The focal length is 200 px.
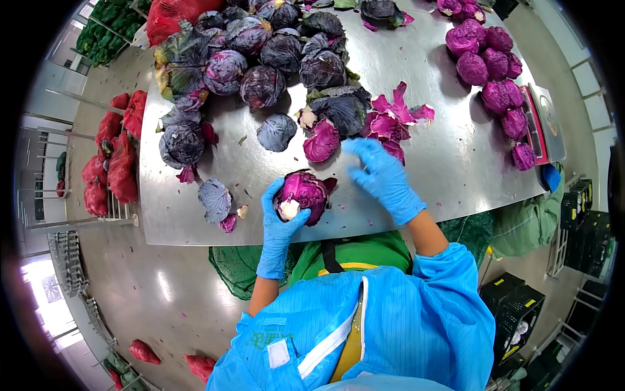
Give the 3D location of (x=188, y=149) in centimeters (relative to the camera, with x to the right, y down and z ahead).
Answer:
(-32.2, -10.3, 41.3)

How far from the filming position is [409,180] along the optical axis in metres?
0.465

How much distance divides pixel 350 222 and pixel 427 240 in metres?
0.210

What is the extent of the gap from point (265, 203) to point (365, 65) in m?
0.454

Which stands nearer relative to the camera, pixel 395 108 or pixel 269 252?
pixel 269 252

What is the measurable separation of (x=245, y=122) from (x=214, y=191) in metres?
0.206

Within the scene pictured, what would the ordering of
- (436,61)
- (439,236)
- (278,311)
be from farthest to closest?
(436,61), (439,236), (278,311)

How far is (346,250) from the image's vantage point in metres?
0.445

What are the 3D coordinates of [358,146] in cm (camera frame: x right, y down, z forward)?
(7.1, -8.0, 34.3)

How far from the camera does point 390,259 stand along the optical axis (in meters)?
0.437

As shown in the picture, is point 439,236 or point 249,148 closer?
point 439,236

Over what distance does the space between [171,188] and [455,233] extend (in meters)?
1.268

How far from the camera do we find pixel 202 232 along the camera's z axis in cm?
50.9

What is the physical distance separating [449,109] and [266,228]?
22.40 inches

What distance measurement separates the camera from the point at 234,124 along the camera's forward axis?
0.502m

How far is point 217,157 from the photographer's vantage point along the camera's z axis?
507mm

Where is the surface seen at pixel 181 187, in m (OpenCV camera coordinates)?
(-0.419, -0.014, 0.511)

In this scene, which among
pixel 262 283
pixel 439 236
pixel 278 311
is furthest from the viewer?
pixel 262 283

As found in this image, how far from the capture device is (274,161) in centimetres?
48.7

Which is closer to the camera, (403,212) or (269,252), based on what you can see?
(403,212)

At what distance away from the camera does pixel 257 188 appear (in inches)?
19.25

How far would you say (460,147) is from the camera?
1.457 feet

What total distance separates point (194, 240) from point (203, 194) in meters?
0.159
